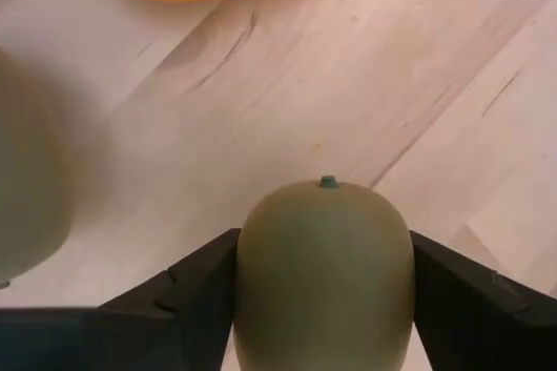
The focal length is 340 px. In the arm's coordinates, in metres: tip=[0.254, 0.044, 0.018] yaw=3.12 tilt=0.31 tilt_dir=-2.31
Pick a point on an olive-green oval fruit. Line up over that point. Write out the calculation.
Olive-green oval fruit: pixel (324, 312)
Where the gripper would land: (327, 241)
Gap right in the image ≈ -0.011 m
Gap up in the image ≈ -0.007 m
Image right, in the arm's axes = (cos(yaw), sin(yaw)) = (cos(3.12), sin(3.12)) = (-1.000, 0.022)
Image up, in the arm's axes = (-sin(yaw), cos(yaw)) = (-0.022, -1.000)
Move = gap right * image right + gap up * image up = -0.011 * (-1.000, 0.022) + (-0.007) * (-0.022, -1.000) = (0.011, 0.007) m
Goal = tip + move = (0.254, 0.044) + (0.011, 0.007) = (0.265, 0.051) m
Length of the move = sqrt(0.011^2 + 0.007^2) = 0.013 m
Lined up to begin with (within 0.02 m)? 0.013 < 0.02, so yes
